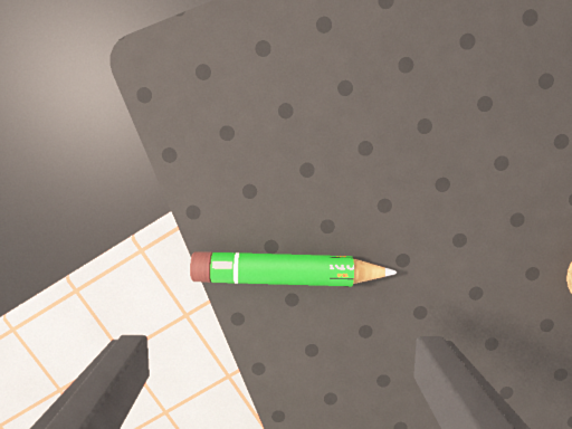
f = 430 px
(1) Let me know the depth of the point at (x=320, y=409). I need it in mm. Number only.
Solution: 276
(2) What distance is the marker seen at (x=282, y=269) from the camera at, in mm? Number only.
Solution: 241
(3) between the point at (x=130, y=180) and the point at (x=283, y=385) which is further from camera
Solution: point at (x=130, y=180)
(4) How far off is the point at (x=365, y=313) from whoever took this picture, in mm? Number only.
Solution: 265
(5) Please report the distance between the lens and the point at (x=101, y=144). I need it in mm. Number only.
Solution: 891
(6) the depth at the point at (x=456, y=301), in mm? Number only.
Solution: 264
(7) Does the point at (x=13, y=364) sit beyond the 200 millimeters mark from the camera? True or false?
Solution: true
